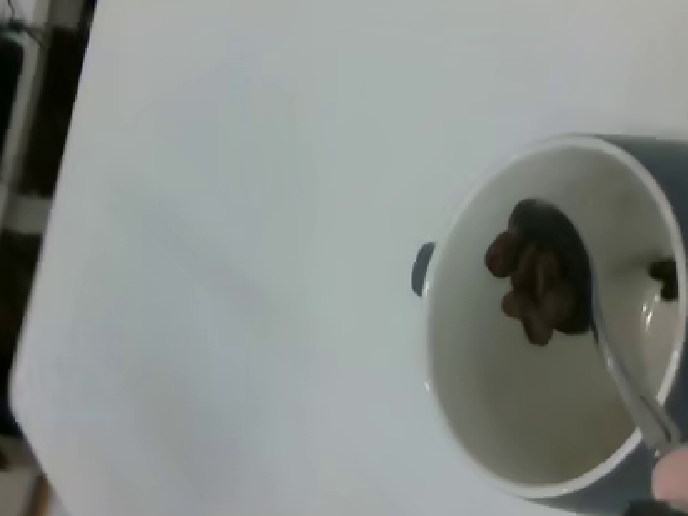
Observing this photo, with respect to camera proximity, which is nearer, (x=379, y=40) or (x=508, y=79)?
(x=508, y=79)

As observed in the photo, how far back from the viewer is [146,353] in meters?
0.590

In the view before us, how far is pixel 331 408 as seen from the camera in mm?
425

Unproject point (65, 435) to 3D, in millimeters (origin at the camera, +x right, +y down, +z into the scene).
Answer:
(-187, 119, 679)

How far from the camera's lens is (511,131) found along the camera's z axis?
359 mm

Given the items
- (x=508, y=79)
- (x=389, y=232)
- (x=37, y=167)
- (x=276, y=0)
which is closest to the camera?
(x=508, y=79)

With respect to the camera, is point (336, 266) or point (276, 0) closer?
point (336, 266)

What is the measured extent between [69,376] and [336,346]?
1.051ft

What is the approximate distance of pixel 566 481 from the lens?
0.204 metres

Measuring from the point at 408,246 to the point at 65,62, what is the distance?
855 mm

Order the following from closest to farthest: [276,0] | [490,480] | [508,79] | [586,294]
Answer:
1. [586,294]
2. [490,480]
3. [508,79]
4. [276,0]

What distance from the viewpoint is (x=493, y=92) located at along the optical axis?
0.371 m

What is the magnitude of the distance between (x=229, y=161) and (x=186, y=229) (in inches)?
2.19

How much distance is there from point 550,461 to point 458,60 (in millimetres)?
208

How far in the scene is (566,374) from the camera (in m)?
0.236

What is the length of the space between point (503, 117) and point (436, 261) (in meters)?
0.132

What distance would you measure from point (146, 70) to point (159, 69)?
21 millimetres

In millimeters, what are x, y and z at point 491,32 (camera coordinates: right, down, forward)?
(54, -82, 376)

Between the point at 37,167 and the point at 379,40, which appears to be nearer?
the point at 379,40

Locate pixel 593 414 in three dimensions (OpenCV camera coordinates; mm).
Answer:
(56, 36, 230)

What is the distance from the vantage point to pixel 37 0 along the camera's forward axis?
1129 mm

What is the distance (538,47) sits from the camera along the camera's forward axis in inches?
13.97

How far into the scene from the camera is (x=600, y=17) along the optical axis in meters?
0.333
